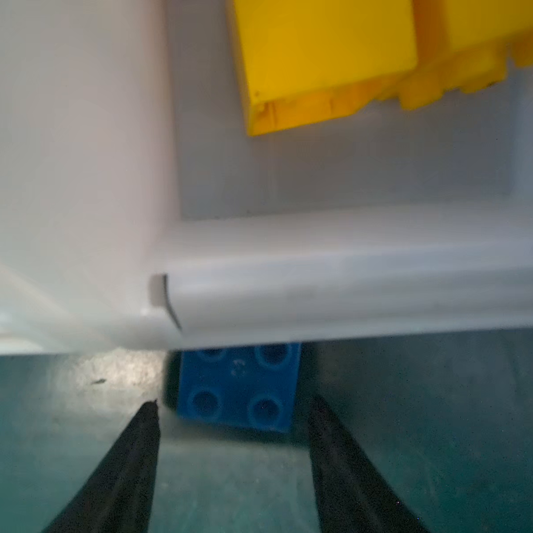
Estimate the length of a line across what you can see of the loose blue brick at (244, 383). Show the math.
Physical span ~ 3.4 cm
Edges: (179, 378), (296, 388)
Span in the image = sqrt((296 - 179)**2 + (388 - 378)**2) = 117 px
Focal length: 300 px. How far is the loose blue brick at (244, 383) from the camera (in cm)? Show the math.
Depth = focal length * physical span / span in the image = 300 * 3.4 / 117 = 8.7 cm
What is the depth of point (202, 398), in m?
0.089
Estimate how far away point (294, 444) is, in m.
0.107
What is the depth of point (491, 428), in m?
0.104
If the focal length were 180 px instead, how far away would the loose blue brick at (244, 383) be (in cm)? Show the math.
Depth = focal length * physical span / span in the image = 180 * 3.4 / 117 = 5.2 cm
